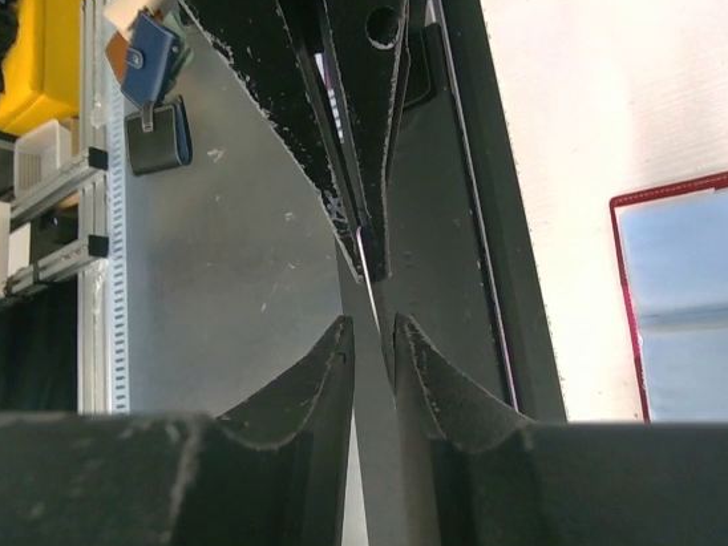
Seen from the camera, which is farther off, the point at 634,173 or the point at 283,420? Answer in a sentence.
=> It's the point at 634,173.
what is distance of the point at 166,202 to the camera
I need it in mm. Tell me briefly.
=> Close to 615 mm.
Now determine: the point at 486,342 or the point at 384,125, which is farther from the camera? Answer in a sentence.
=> The point at 486,342 lies farther out.
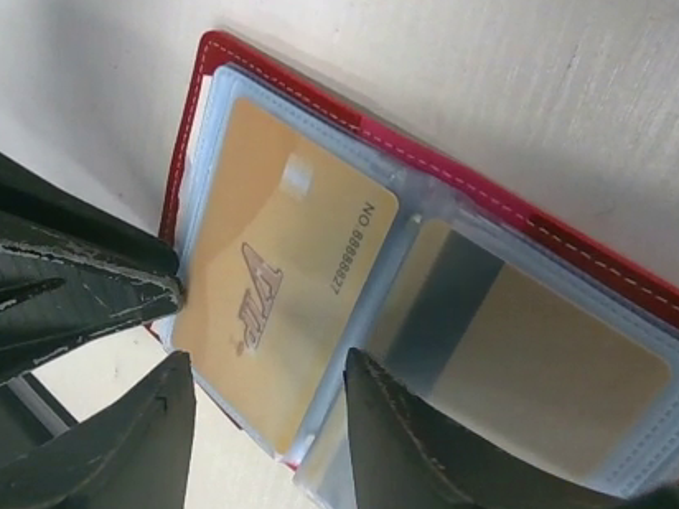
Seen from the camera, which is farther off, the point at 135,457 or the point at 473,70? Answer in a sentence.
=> It's the point at 473,70.
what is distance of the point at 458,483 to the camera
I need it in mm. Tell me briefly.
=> Close to 75 mm.
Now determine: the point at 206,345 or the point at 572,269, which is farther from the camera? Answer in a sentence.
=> The point at 206,345 lies farther out.
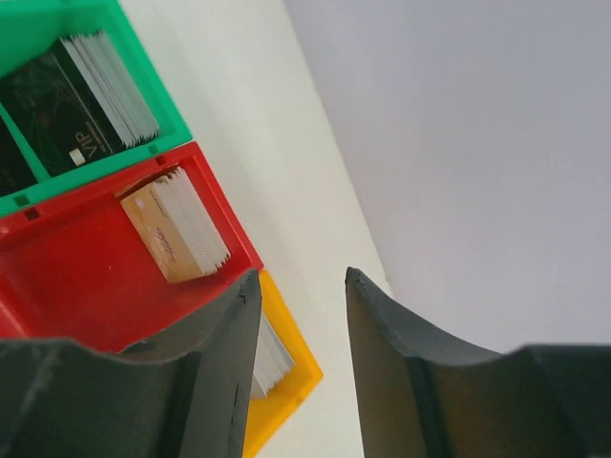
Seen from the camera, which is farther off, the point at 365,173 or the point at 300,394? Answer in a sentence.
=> It's the point at 365,173.
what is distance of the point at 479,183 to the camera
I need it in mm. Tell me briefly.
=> Close to 393 mm.
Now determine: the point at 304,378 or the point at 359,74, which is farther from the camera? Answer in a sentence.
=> The point at 359,74 lies farther out.
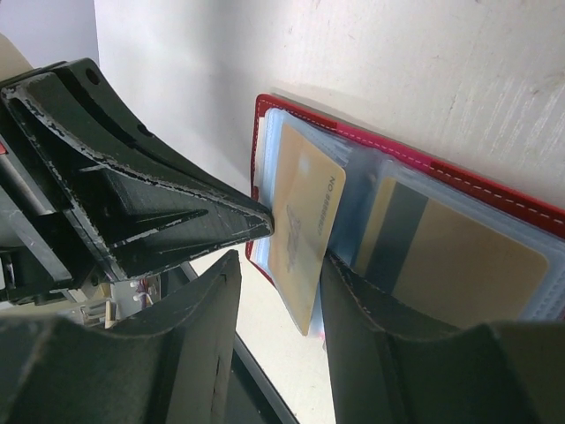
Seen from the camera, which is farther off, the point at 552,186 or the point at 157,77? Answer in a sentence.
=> It's the point at 157,77.
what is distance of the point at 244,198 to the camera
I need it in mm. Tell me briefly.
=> Close to 178 mm.
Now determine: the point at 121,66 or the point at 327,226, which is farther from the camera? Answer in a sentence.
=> The point at 121,66 lies farther out.
